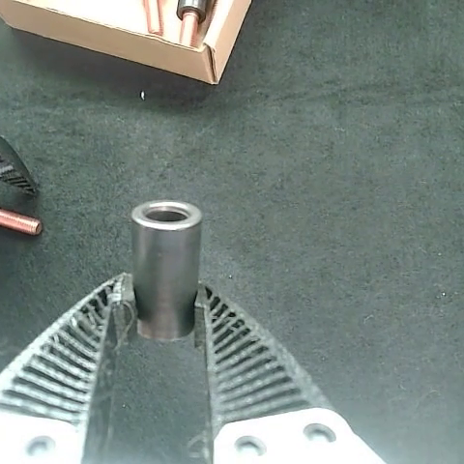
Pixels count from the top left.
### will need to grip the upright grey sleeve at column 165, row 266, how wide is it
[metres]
0.018 metres

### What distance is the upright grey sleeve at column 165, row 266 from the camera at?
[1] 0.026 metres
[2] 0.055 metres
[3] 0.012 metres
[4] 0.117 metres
4

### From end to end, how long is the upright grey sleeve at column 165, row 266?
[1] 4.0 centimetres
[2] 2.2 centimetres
1

